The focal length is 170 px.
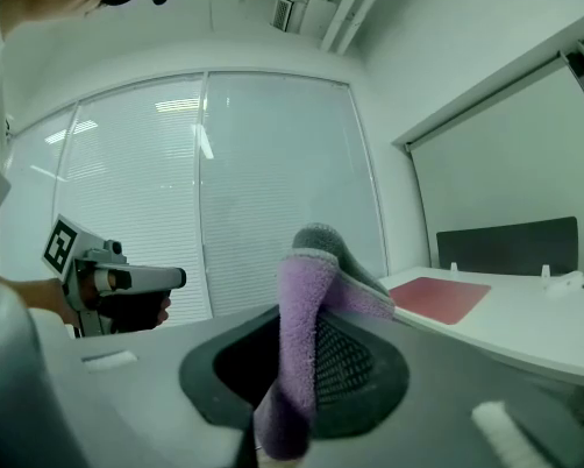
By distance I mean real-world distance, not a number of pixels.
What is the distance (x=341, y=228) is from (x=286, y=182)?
0.482 m

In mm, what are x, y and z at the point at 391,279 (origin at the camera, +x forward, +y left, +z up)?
(1091, -674, -324)

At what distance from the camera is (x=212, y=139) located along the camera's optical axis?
3.309 ft

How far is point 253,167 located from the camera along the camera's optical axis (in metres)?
1.061

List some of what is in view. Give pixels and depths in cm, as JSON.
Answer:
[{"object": "fuzzy purple-and-grey cloth", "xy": [298, 352], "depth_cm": 9.2}]

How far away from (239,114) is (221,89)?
11.47 inches

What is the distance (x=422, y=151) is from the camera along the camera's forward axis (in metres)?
1.153

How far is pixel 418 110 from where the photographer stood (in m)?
0.958

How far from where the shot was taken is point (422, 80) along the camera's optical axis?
82.9cm

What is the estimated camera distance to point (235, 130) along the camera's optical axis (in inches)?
41.12

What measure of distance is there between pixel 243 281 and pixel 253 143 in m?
0.869

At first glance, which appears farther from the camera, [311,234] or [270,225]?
[270,225]

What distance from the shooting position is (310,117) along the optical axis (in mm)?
1168

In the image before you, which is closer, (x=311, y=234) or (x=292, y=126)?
(x=311, y=234)

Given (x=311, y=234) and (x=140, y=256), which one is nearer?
(x=311, y=234)

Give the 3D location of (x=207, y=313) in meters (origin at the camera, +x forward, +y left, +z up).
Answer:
(0.950, 0.494, -0.469)

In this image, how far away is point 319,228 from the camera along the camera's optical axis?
10.1 centimetres

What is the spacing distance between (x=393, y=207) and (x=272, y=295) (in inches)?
43.29
